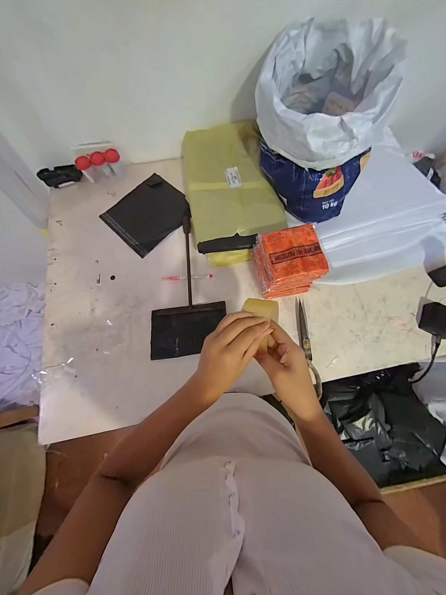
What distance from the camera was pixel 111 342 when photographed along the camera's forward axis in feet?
1.714

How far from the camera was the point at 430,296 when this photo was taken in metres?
0.562

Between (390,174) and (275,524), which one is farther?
(390,174)

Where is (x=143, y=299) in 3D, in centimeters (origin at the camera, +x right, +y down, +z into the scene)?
(-22.3, 0.7, 55.7)

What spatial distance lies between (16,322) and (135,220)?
123.7cm

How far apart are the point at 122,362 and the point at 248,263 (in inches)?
17.20

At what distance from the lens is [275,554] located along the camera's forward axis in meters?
0.155

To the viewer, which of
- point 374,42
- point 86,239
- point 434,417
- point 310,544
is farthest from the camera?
point 434,417

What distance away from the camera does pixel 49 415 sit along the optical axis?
47.5 cm

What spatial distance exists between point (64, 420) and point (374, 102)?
36.87 inches

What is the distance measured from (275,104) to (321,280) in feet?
1.385

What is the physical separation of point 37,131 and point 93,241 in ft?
1.055

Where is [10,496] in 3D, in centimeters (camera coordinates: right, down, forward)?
(-108.5, 101.3, 101.8)

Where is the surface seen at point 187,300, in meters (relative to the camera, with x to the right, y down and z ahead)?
(-0.096, 0.009, 0.544)

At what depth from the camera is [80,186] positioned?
2.190 feet

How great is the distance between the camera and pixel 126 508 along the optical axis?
7.79 inches

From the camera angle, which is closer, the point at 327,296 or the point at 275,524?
the point at 275,524

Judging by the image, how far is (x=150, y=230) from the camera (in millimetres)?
617

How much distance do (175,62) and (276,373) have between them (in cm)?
79.6

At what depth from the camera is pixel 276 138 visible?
0.444 m

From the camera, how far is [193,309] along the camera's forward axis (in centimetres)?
53.4

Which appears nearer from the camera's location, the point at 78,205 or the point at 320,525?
the point at 320,525

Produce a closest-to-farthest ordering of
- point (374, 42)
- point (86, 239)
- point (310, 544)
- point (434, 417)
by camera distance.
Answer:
1. point (310, 544)
2. point (374, 42)
3. point (86, 239)
4. point (434, 417)
